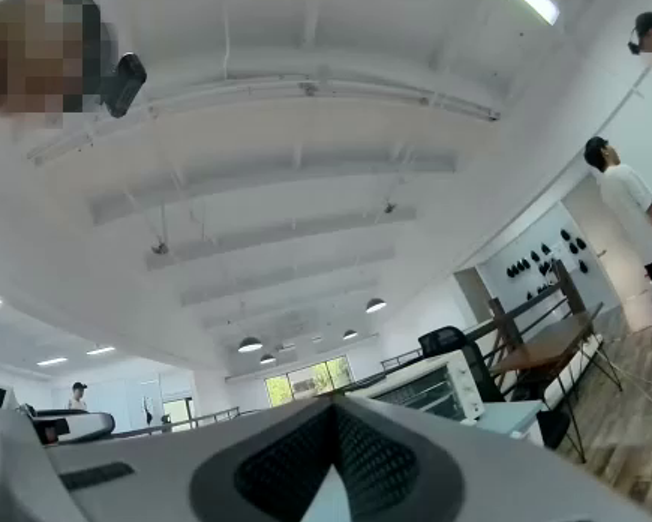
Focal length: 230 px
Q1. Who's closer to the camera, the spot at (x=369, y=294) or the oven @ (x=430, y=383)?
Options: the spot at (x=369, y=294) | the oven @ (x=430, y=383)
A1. the oven @ (x=430, y=383)

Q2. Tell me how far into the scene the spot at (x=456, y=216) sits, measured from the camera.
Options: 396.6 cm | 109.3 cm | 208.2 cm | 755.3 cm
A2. 396.6 cm

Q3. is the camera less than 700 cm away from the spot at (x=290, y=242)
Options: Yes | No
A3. Yes

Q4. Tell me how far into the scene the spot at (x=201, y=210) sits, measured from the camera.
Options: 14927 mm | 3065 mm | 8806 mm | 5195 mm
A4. 3065 mm

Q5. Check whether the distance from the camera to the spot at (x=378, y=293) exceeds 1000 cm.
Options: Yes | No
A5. No

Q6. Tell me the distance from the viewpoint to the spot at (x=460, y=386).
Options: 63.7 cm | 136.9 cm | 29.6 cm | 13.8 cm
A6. 63.7 cm

